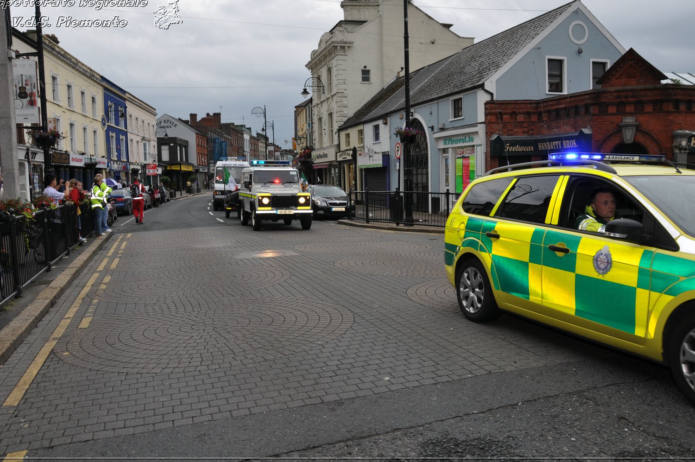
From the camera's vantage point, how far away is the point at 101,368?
17.0ft

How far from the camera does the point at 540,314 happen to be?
17.6 feet

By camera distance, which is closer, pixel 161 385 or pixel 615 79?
pixel 161 385

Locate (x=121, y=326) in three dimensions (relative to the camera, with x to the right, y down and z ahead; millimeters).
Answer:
(-2692, 1145, 6678)

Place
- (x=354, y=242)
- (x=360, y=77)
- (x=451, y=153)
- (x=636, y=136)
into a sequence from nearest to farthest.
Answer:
(x=354, y=242) < (x=636, y=136) < (x=451, y=153) < (x=360, y=77)

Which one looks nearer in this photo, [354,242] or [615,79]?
[354,242]

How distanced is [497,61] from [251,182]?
11.7 metres

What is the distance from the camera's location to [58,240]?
1233 cm

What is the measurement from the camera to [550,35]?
23.1 metres

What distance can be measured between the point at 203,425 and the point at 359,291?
4707 mm

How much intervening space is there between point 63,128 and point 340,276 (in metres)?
31.5

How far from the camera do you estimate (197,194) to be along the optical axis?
76.9 m

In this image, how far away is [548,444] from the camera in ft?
11.4

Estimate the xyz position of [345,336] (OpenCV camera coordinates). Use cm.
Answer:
(-2, 114, 602)

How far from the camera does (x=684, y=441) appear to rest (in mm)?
3454

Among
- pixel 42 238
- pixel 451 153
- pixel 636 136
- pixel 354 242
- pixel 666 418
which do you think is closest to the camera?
pixel 666 418

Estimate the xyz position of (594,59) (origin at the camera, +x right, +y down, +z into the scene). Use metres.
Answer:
(10.74, -7.47, 24.12)

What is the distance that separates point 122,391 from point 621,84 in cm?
2013

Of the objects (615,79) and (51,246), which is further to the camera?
(615,79)

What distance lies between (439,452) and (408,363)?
1.64m

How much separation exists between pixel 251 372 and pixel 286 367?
1.04 ft

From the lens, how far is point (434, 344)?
18.5 ft

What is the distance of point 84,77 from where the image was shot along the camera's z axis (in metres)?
39.8
